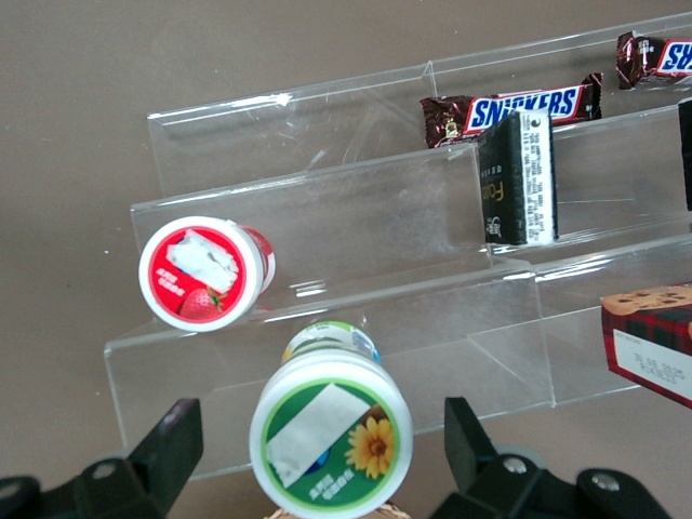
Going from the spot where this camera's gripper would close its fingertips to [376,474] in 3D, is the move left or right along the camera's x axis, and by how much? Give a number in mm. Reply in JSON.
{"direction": "right", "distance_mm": 18}

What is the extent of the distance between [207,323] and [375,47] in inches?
11.22

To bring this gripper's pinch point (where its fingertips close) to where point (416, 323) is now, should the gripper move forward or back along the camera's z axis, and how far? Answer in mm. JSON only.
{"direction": "forward", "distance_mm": 70}

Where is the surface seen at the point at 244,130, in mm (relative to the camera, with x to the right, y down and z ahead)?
(-91, -111, 356)

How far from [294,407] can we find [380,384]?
2.9 cm

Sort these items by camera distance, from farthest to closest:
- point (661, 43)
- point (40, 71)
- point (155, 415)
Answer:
point (40, 71)
point (661, 43)
point (155, 415)

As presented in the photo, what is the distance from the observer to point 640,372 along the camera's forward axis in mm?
197

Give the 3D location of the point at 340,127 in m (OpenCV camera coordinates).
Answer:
(-0.010, -0.115, 0.360)

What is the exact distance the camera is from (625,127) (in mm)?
320

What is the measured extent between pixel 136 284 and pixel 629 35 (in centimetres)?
45.6

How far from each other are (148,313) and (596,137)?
1.317ft

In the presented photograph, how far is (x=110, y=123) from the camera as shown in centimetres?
35.1

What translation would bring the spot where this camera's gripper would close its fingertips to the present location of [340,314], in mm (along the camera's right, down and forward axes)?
(4, -25, 66)

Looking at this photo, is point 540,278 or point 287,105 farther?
point 287,105

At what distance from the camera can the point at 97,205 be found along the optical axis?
35.3 cm

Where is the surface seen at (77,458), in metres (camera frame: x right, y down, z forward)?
(-0.238, 0.173, 0.359)

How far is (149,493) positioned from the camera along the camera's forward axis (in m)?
0.105

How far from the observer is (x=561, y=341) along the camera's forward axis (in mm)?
230

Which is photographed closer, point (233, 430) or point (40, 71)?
point (233, 430)

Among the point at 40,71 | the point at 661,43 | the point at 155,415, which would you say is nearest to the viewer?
the point at 155,415

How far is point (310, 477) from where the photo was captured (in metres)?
0.134

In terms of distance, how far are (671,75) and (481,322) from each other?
0.279 m

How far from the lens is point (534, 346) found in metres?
0.227

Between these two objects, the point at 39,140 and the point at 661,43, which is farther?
the point at 39,140

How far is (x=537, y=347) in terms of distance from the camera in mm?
227

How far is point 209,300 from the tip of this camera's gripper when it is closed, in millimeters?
76

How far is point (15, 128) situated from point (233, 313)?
30.6 cm
